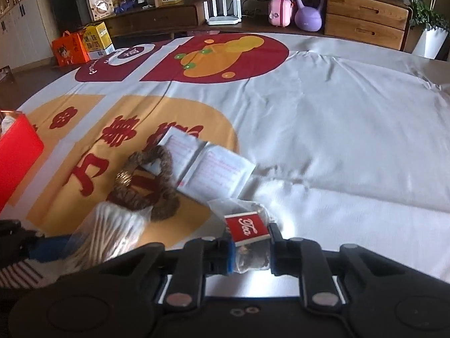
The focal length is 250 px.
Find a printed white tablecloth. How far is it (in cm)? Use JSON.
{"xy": [359, 126], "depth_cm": 25.8}
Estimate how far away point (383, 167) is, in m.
0.218
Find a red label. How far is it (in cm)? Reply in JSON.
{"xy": [247, 230], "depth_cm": 12.2}
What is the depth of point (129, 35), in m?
1.643
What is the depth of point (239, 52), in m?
0.389
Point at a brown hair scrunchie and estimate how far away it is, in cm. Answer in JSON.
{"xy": [149, 183], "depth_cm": 20.8}
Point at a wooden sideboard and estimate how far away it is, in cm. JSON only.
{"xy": [359, 19], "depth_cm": 118.1}
